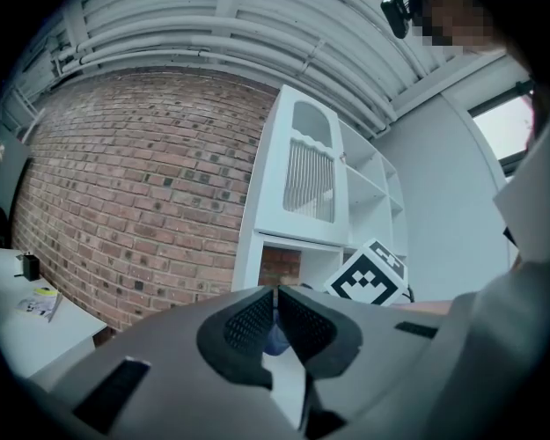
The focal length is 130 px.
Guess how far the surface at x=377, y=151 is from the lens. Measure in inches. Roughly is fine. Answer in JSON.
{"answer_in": 27}

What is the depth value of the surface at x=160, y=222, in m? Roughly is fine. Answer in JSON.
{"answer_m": 0.46}

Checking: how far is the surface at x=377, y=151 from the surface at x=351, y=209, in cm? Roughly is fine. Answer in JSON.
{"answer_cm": 43}

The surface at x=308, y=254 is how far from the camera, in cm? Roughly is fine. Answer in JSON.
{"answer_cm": 54}

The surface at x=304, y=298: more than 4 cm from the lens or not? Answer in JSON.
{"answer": true}

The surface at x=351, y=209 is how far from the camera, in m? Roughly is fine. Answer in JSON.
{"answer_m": 0.81}

